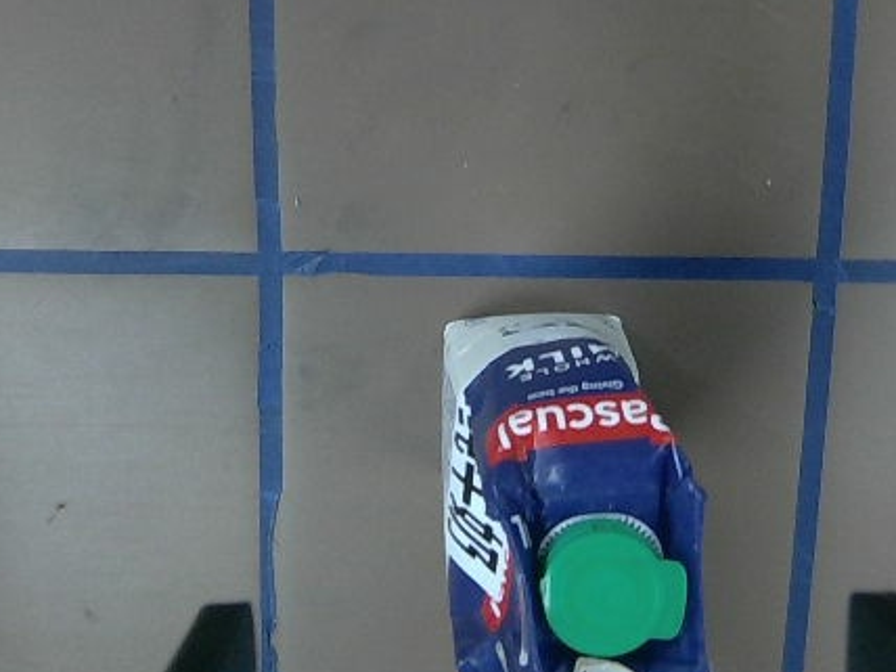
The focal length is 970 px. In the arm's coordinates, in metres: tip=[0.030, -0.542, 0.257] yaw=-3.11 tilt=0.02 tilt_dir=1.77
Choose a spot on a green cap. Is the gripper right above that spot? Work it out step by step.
Green cap: at (616, 597)
Going straight down, the gripper lands at: (521, 461)
Offset right in the picture ≈ 0.021 m
Offset up in the picture ≈ -0.029 m
Picture right, in the arm's axes = (cos(yaw), sin(yaw)) = (cos(-3.11), sin(-3.11)) = (-1.000, -0.032)
Picture up, in the arm's axes = (-sin(yaw), cos(yaw)) = (0.032, -1.000)
Move = offset right · picture right + offset up · picture up = 0.021 · (-1.000, -0.032) + (-0.029) · (0.032, -1.000) = (-0.022, 0.028) m
Target = tip + move = (0.030, -0.542) + (-0.022, 0.028) = (0.008, -0.514) m
Length of the move = √((-0.022)² + 0.028²) = 0.036 m
Lined up (within 0.02 m)? 0.036 ≥ 0.02, so no
